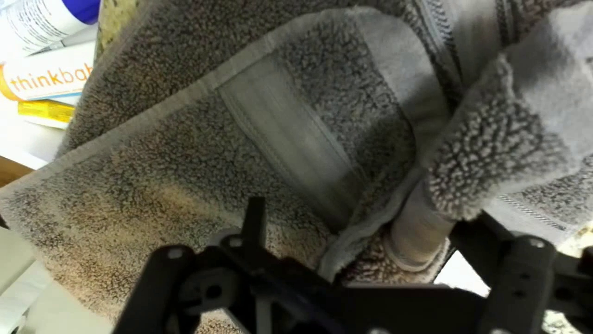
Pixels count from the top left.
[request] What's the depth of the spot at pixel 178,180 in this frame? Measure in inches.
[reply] around 7 inches
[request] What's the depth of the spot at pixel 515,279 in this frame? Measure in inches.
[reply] around 4 inches
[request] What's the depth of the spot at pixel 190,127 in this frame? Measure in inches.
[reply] around 7 inches
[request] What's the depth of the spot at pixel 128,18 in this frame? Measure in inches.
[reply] around 6 inches
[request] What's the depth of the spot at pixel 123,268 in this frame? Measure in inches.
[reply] around 10 inches
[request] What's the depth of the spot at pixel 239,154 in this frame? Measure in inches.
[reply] around 7 inches
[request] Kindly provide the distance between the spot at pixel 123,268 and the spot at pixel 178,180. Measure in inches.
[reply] around 4 inches
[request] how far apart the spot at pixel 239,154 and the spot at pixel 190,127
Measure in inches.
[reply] around 1 inch
